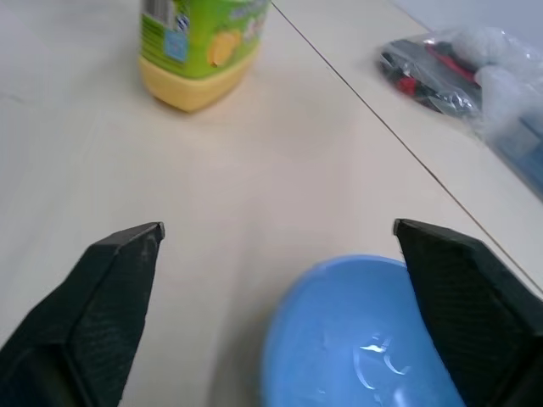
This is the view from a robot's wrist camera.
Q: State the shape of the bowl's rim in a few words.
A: round
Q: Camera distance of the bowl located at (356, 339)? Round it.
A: 0.19 meters
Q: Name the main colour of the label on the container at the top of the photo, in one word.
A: green
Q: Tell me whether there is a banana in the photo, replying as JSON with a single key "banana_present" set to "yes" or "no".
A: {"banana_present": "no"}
